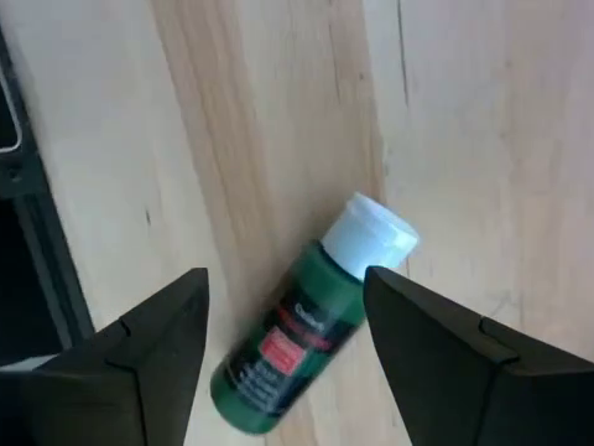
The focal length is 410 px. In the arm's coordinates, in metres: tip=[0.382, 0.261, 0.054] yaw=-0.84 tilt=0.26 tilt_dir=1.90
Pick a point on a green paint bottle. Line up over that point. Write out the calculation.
Green paint bottle: at (291, 335)
Going straight down, the gripper lands at: (312, 249)
Gap right in the picture ≈ -0.006 m
Gap up in the picture ≈ -0.029 m
Picture right, in the arm's axes = (cos(yaw), sin(yaw)) = (cos(-0.84), sin(-0.84)) = (0.667, -0.745)
Picture up, in the arm's axes = (-sin(yaw), cos(yaw)) = (0.745, 0.667)
Move = gap right × picture right + gap up × picture up = -0.006 × (0.667, -0.745) + (-0.029) × (0.745, 0.667) = (-0.026, -0.015) m
Goal = tip + move = (0.382, 0.261) + (-0.026, -0.015) = (0.356, 0.246) m
Length of the move = √((-0.026)² + (-0.015)²) = 0.030 m
Lined up before moving (within 0.02 m)? 0.030 ≥ 0.02, so no
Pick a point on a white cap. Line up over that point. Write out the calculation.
White cap: at (371, 236)
Going straight down, the gripper lands at: (312, 249)
Gap right in the picture ≈ 0.019 m
Gap up in the picture ≈ 0.007 m
Picture right, in the arm's axes = (cos(yaw), sin(yaw)) = (cos(-0.84), sin(-0.84)) = (0.667, -0.745)
Picture up, in the arm's axes = (-sin(yaw), cos(yaw)) = (0.745, 0.667)
Move = gap right × picture right + gap up × picture up = 0.019 × (0.667, -0.745) + 0.007 × (0.745, 0.667) = (0.018, -0.009) m
Goal = tip + move = (0.382, 0.261) + (0.018, -0.009) = (0.400, 0.252) m
Length of the move = √(0.018² + (-0.009)²) = 0.02012 m
Lined up before moving (within 0.02 m)? 0.02012 ≥ 0.02, so no
